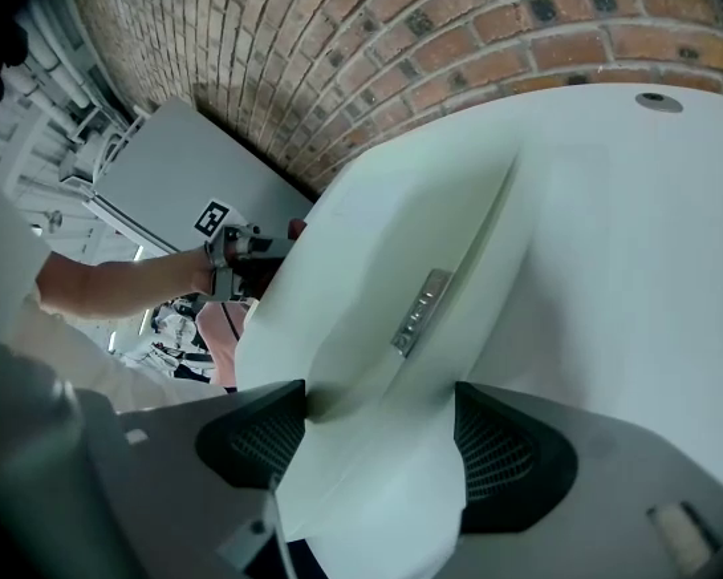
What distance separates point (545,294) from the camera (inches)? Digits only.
3.4

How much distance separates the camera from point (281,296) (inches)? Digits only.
6.0

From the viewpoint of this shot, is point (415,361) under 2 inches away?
no

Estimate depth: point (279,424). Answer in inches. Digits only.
2.7

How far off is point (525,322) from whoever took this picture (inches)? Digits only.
3.5

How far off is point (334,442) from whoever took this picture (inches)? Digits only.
3.1

